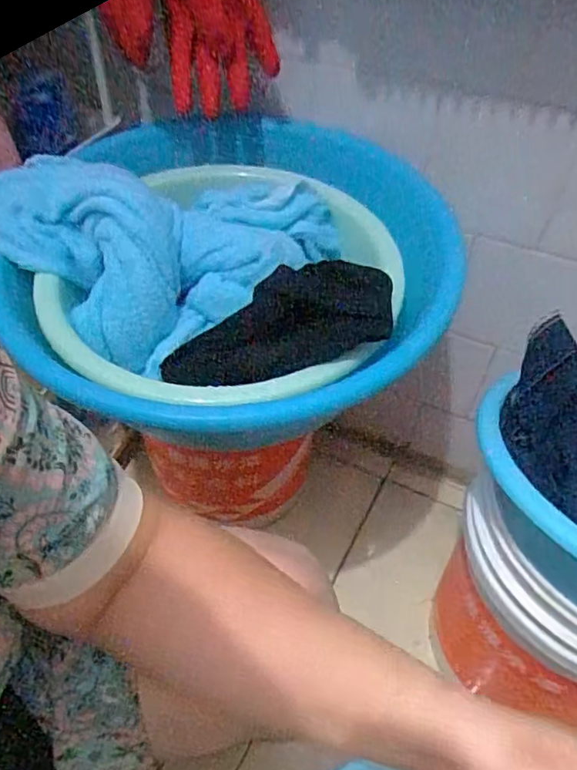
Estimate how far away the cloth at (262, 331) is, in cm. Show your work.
Edges: (162, 364), (392, 294)
Actual size ≈ 21.7 cm
Size in the image = √((392 − 162)² + (364 − 294)²) = 240 px
Focal length ≈ 580 px
Distance from the camera = focal length × actual size / size in the image = 580 × 21.7 / 240 = 52.4 cm
